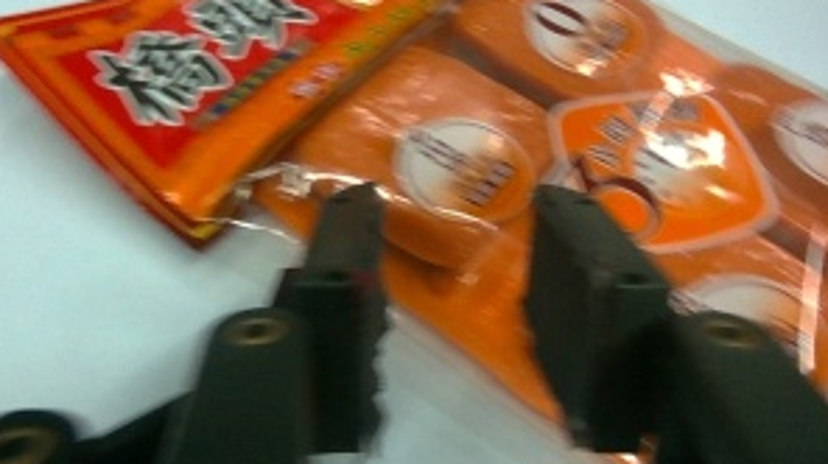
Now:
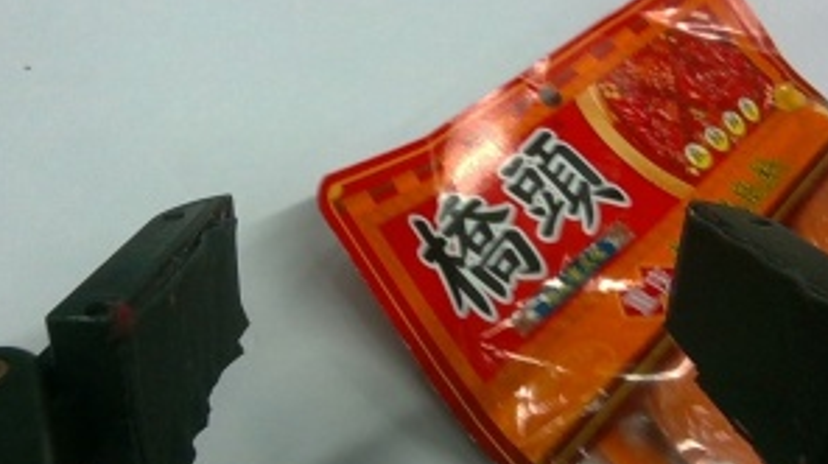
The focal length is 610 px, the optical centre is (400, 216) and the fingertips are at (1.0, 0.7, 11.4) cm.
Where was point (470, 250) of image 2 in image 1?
[158, 75]
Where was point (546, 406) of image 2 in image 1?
[215, 178]
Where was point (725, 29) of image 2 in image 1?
out of view
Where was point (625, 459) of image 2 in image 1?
[278, 204]
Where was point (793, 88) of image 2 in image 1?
out of view
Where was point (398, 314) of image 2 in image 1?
[74, 124]
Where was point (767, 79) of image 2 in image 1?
out of view
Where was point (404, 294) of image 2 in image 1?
[81, 109]
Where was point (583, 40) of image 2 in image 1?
out of view
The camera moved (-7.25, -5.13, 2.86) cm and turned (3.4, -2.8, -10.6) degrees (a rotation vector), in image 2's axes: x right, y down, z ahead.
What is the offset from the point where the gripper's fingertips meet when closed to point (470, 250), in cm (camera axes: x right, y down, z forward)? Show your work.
Same point in image 1: (158, 75)
Lens distortion: small
Without the rotation = (158, 75) rotated by (-3.4, 2.8, 10.6) degrees = (220, 77)
Disparity in x = 220 - 470 = -250 px
Pixels from centre = 220 - 400 = -180 px
Depth = (focal length * move right - pixels from centre * move ahead) / disparity = (610 * (-7.25) - (-180) * 2.86) / (-250) = (-4422.5 - (-514.8)) / (-250) = -3907.7 / (-250) = 15.6 cm
Right of the camera = (x - centre x) * depth / focal length = (470 - 400) * 15.6 / 610 = 1.8 cm
Down from the camera = (y - centre y) * depth / focal length = (250 - 216) * 15.6 / 610 = 0.9 cm
From the fingertips = (right, down, depth) - fingertips = (1.8, 0.9, 15.6) - (1.0, 0.7, 11.4) = (0.8, 0.2, 4.2) cm
Is that point where the fingertips would close? no
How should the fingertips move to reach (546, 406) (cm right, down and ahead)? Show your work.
Same point in image 1: (215, 178)
Lens distortion: small
Without the rotation = (215, 178) rotated by (-3.4, 2.8, 10.6) degrees = (254, 184)
Disparity in x = 254 - 546 = -292 px
Pixels from centre = 254 - 400 = -146 px
Depth = (focal length * move right - pixels from centre * move ahead) / disparity = (610 * (-7.25) - (-146) * 2.86) / (-292) = (-4422.5 - (-417.56)) / (-292) = -4004.94 / (-292) = 13.7 cm
Right of the camera = (x - centre x) * depth / focal length = (546 - 400) * 13.7 / 610 = 3.3 cm
Down from the camera = (y - centre y) * depth / focal length = (406 - 216) * 13.7 / 610 = 4.3 cm
From the fingertips = (right, down, depth) - fingertips = (3.3, 4.3, 13.7) - (1.0, 0.7, 11.4) = (2.3, 3.6, 2.3) cm
Is that point where the fingertips would close? no
